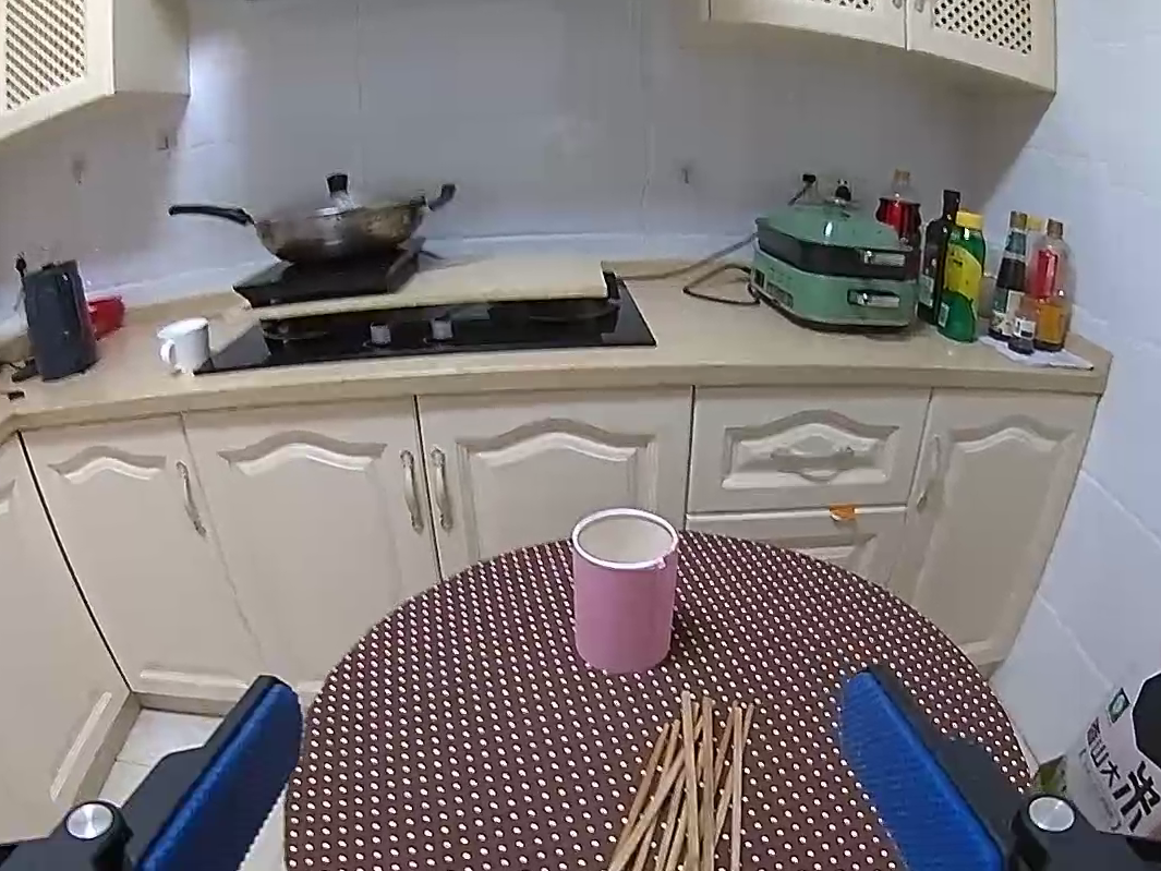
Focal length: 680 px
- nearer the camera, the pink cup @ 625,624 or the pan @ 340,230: The pink cup.
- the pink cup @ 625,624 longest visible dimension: 5 in.
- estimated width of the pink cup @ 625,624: 3 in.
